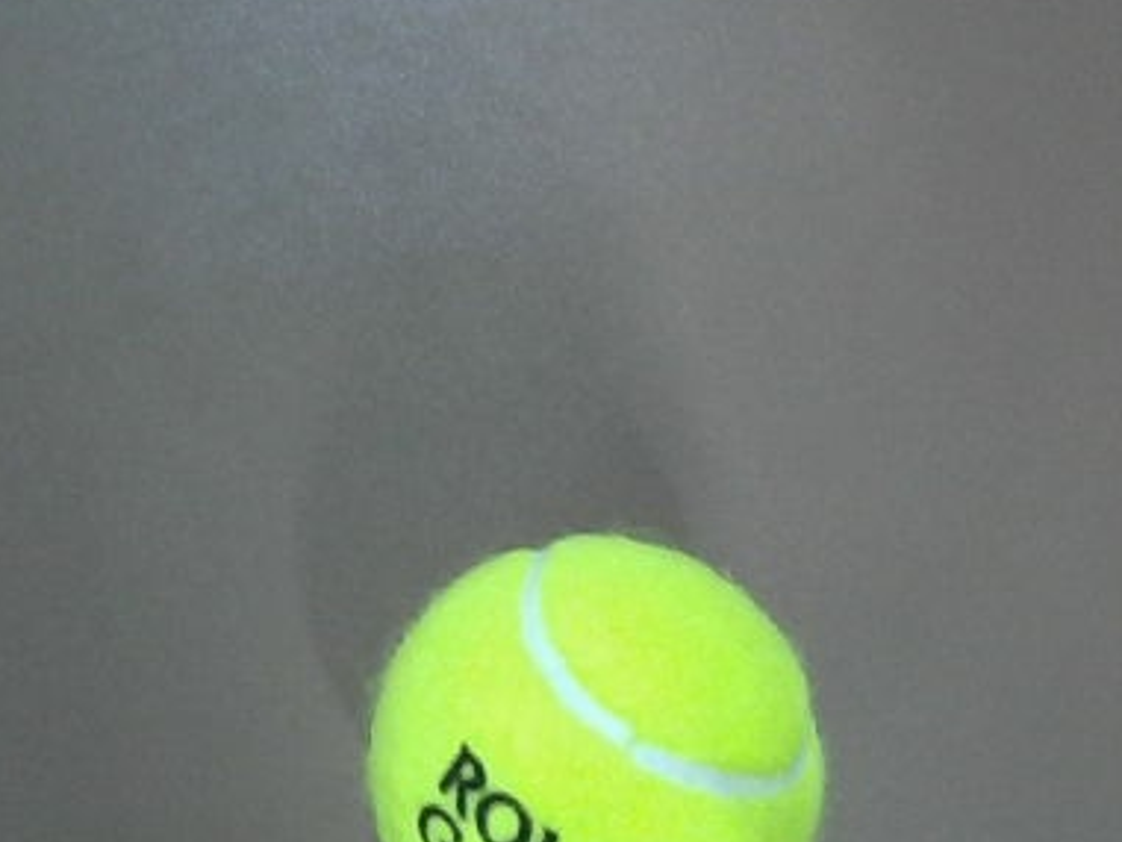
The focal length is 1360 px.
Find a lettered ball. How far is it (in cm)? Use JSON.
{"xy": [596, 761], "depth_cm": 18.1}
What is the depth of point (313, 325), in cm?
24.6
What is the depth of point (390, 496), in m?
0.25
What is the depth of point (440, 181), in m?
0.25
